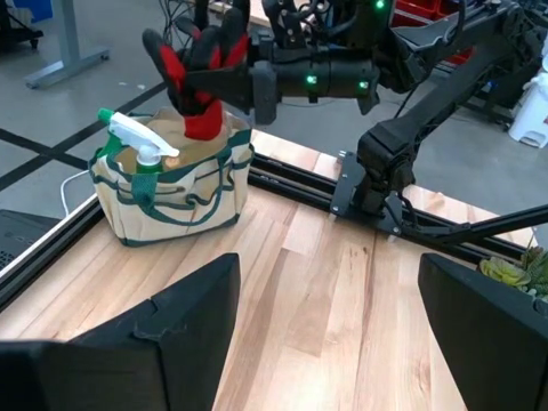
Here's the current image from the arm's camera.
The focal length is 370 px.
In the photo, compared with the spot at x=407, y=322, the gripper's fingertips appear higher.
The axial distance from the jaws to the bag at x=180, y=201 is 12.7 in.
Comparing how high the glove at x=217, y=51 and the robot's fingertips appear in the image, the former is higher.
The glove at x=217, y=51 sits 13.7 in from the gripper's fingertips.
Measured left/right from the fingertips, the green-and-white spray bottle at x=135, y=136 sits 7.8 in left.
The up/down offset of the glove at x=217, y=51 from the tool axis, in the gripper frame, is 3.1 in up.
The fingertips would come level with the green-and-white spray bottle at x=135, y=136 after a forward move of 12.7 in.
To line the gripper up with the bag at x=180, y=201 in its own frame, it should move 6.1 in left and 3.4 in down.
